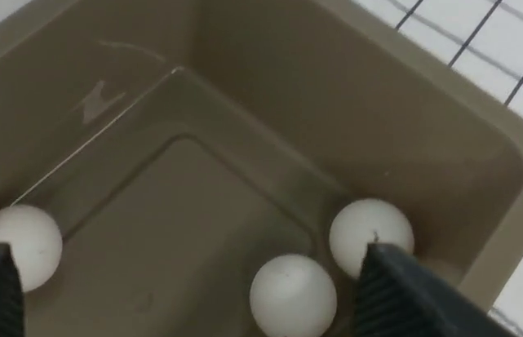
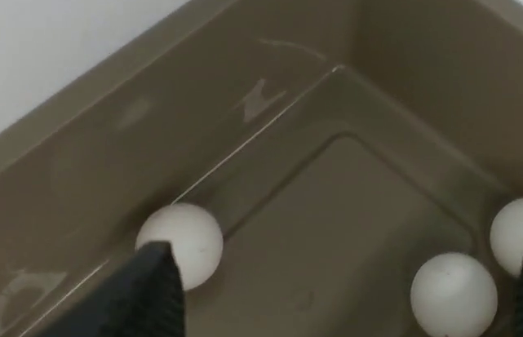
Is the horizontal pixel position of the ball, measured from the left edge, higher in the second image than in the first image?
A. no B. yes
B.

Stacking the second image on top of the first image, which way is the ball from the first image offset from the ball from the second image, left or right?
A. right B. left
B.

